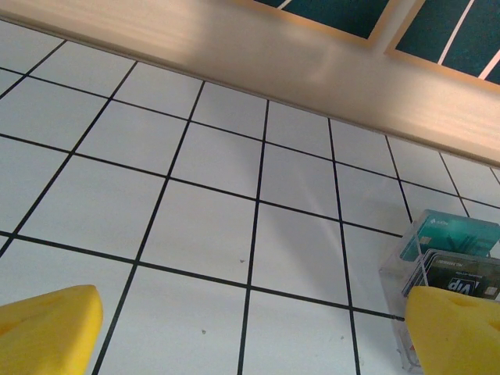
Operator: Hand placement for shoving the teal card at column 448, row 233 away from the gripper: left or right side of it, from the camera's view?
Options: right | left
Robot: left
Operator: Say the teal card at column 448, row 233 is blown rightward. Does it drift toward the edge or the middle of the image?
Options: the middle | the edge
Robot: the edge
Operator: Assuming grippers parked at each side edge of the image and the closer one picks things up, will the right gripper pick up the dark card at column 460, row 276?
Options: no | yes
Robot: yes
